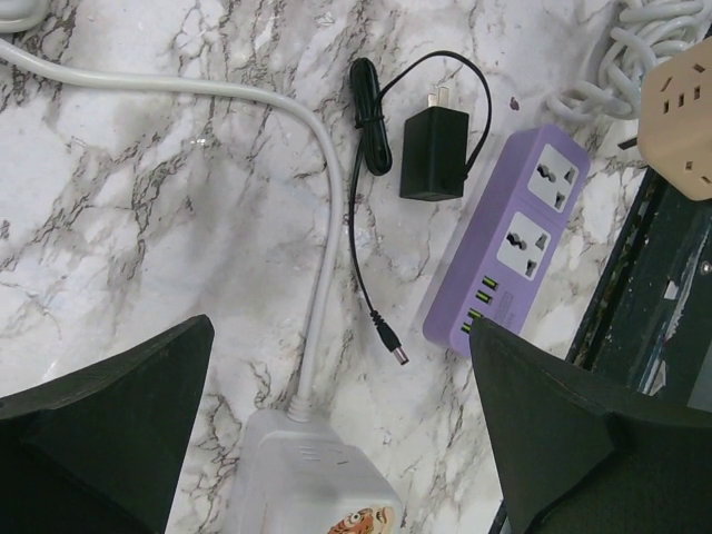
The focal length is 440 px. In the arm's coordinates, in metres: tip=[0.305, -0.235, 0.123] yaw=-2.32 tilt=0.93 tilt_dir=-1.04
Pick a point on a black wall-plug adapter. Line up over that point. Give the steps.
Black wall-plug adapter: pixel (435, 155)
Spot straight below the gripper: (280, 305)
Error right in the picture ≈ 0.079 m
Error up in the picture ≈ 0.083 m
Picture right, in the arm's axes = (cos(yaw), sin(yaw)) = (cos(-2.32), sin(-2.32)) = (-0.681, -0.732)
Picture up, in the arm's axes = (-sin(yaw), cos(yaw)) = (0.732, -0.681)
Move = error right · picture right + error up · picture up = 0.079 · (-0.681, -0.732) + 0.083 · (0.732, -0.681) = (0.007, -0.114) m
Goal = tip + move = (0.305, -0.235) + (0.007, -0.114) = (0.312, -0.349) m
Length of the move = √(0.007² + (-0.114)²) = 0.114 m
Already lined up (within 0.02 m)? 0.114 ≥ 0.02, so no
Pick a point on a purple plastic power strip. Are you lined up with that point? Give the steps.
Purple plastic power strip: pixel (511, 240)
Spot straight below the gripper: (280, 305)
Error right in the picture ≈ 0.141 m
Error up in the picture ≈ 0.037 m
Picture right, in the arm's axes = (cos(yaw), sin(yaw)) = (cos(-2.32), sin(-2.32)) = (-0.681, -0.732)
Picture up, in the arm's axes = (-sin(yaw), cos(yaw)) = (0.732, -0.681)
Move = error right · picture right + error up · picture up = 0.141 · (-0.681, -0.732) + 0.037 · (0.732, -0.681) = (-0.069, -0.128) m
Goal = tip + move = (0.305, -0.235) + (-0.069, -0.128) = (0.236, -0.363) m
Length of the move = √((-0.069)² + (-0.128)²) = 0.145 m
Lined up (within 0.02 m)? 0.145 ≥ 0.02, so no
